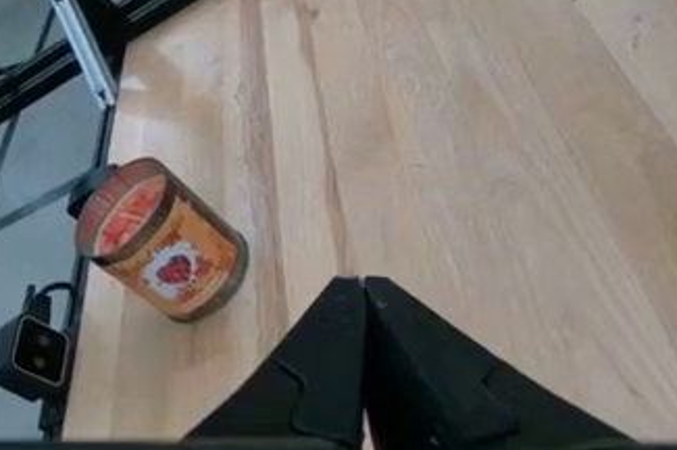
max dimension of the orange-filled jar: 114mm
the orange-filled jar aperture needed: 72mm
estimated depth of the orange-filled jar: 409mm
